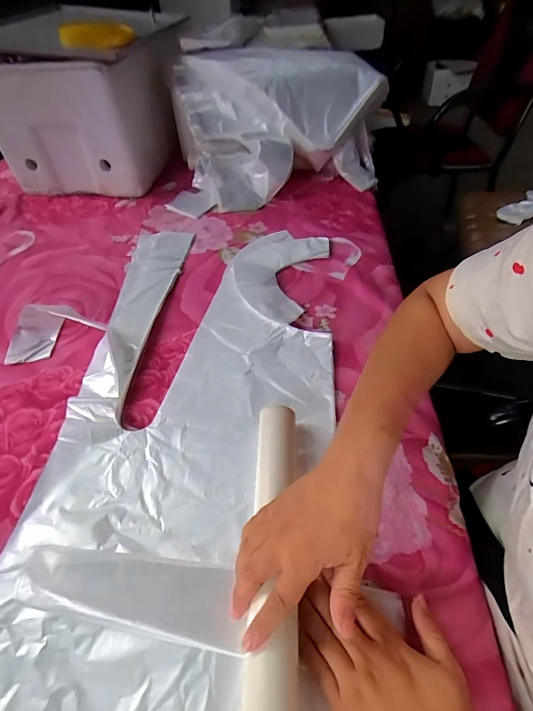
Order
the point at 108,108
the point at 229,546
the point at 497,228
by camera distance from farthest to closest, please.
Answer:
the point at 497,228 > the point at 108,108 > the point at 229,546

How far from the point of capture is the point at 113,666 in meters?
0.290

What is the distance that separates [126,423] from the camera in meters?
0.441

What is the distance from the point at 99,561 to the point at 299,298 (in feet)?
1.365

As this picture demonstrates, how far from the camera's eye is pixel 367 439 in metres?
0.293

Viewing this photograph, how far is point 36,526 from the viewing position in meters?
0.356

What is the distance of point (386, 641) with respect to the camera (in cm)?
28.2

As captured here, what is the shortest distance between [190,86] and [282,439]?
2.542ft

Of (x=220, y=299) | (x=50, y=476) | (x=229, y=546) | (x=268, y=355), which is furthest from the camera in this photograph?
(x=220, y=299)

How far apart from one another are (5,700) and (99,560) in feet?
0.351

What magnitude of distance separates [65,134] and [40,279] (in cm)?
29.2

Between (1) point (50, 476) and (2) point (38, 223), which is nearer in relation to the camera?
(1) point (50, 476)

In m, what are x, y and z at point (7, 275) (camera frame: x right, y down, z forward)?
(-0.437, -0.135, 0.635)

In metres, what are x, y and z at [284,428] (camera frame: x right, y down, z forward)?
(0.019, 0.076, 0.393)

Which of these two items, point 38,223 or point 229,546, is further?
point 38,223

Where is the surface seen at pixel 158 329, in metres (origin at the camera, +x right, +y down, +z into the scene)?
(-0.155, -0.037, 0.544)

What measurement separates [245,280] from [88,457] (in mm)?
329

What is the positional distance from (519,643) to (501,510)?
0.113 meters

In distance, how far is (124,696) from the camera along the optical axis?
0.278 m

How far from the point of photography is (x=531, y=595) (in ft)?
0.741

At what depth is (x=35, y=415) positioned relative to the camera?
1.480ft

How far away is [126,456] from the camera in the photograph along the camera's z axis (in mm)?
408
